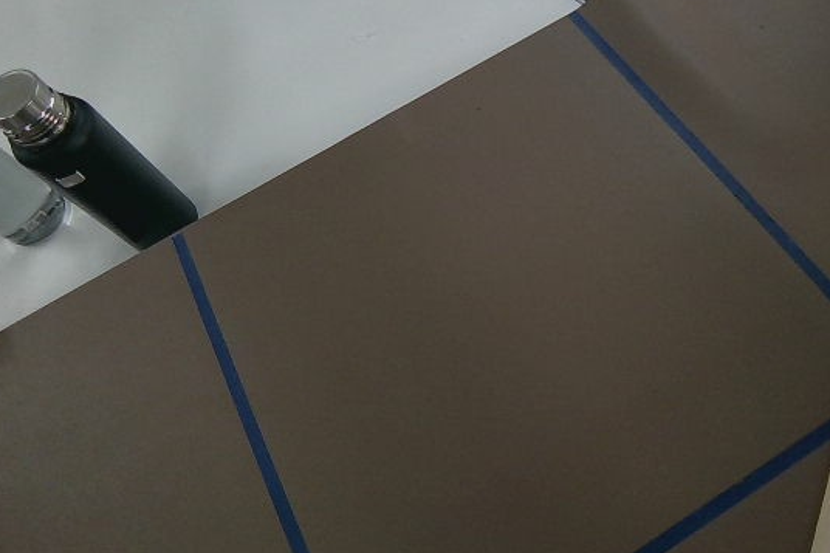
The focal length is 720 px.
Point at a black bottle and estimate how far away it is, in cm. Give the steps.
Pixel: (59, 135)
Opposite edges: (63, 192), (111, 127)
Size in pixels = sqrt((111 - 63)^2 + (192 - 127)^2) = 81 px
Real size ≈ 6.5 cm
Depth = focal length * real size / size in pixels = 720 * 6.5 / 81 = 57.8 cm
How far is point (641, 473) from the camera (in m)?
0.468
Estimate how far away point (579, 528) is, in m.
0.458
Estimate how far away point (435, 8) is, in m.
0.829
